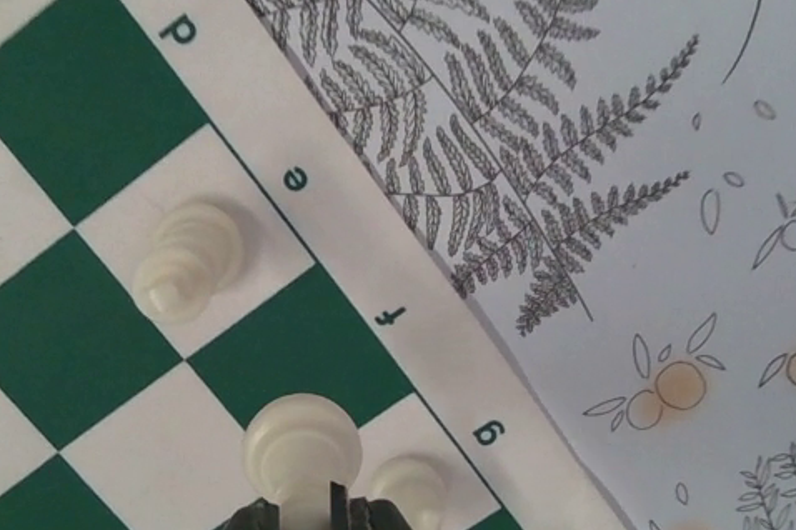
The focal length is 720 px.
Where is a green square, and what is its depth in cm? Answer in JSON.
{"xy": [79, 92], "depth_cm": 14.5}
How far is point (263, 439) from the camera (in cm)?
11.3
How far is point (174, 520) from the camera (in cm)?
16.8
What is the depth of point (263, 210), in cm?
15.2
